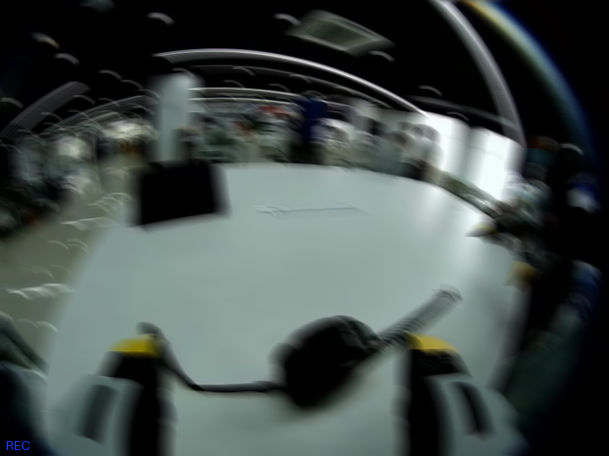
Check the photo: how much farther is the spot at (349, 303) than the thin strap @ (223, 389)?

roughly 0.124 m

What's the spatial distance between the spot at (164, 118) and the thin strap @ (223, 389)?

roughly 5.653 m

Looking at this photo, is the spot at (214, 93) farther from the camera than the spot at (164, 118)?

yes

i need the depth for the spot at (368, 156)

roughly 2.087 m

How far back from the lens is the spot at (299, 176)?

roughly 0.851 m

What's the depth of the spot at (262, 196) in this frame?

roughly 0.591 m

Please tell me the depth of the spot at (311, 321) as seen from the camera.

roughly 0.247 m

